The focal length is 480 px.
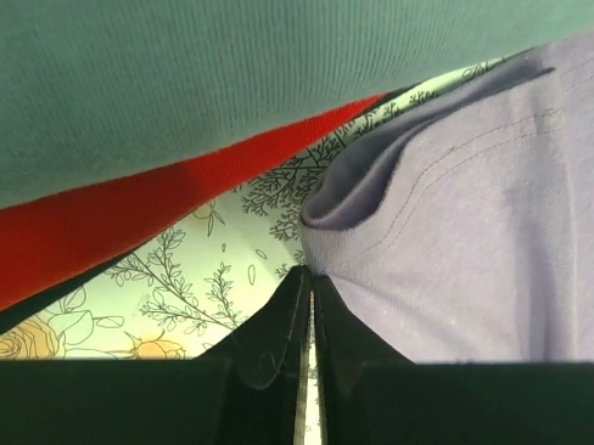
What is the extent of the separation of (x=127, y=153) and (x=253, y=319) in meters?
0.047

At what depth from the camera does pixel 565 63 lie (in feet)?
0.442

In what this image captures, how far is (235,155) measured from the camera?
0.311 feet

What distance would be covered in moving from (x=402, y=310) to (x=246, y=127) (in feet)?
0.400

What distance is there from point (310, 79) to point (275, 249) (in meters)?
0.121

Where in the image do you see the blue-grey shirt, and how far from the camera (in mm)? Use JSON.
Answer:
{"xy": [239, 37], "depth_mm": 57}

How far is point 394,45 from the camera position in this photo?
2.48 inches

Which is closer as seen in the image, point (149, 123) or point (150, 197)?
point (149, 123)

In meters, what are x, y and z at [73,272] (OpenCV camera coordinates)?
(-0.049, 0.011, 0.106)

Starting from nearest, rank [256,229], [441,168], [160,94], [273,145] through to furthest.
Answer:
1. [160,94]
2. [273,145]
3. [441,168]
4. [256,229]

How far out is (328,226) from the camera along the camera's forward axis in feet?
0.482

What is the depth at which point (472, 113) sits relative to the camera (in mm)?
137

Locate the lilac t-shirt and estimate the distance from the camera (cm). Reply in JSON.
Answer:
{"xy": [517, 207], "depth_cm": 15.7}

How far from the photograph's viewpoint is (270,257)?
181 mm

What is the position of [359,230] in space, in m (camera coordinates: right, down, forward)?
(0.020, 0.002, 0.150)

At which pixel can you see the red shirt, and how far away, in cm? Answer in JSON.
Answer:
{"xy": [80, 232], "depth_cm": 9.9}

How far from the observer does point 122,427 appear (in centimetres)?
3.1

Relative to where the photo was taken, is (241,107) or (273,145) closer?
(241,107)

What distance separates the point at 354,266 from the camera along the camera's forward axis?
0.158 meters

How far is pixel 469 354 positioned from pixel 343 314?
11.9 centimetres
